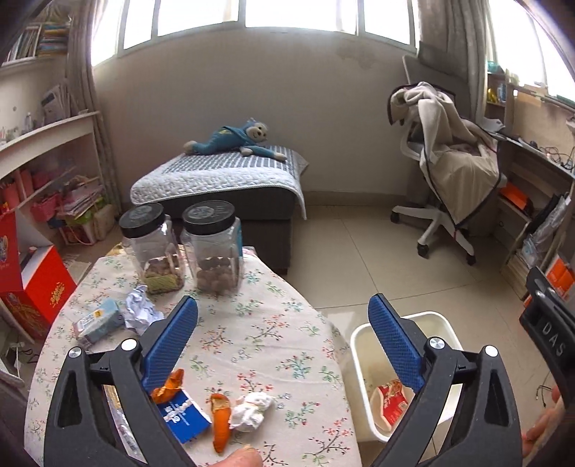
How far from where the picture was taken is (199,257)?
35.9 centimetres

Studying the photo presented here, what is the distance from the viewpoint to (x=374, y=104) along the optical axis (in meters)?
0.999

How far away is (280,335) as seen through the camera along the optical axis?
0.339 meters

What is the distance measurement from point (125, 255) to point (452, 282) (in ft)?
3.972

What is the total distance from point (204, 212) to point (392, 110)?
0.993 m

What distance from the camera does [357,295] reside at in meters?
0.747

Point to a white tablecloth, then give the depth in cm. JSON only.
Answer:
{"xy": [252, 323], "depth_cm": 35.8}

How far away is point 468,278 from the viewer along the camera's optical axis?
2.530 ft

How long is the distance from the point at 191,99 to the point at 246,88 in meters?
0.300

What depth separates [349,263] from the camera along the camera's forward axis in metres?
0.891

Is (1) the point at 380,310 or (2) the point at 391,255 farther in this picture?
(2) the point at 391,255

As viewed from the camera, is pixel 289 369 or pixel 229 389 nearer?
pixel 229 389

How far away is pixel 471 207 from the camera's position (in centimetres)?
63.5

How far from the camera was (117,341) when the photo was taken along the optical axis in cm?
28.9

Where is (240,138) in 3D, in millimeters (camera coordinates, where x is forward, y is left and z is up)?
(840, 174, 412)

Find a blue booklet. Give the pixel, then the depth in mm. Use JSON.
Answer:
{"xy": [185, 417], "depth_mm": 197}

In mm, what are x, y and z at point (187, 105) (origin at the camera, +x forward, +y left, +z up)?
(943, 510, 706)

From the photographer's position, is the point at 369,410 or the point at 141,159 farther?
the point at 141,159

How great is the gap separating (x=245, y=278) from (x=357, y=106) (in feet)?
3.578
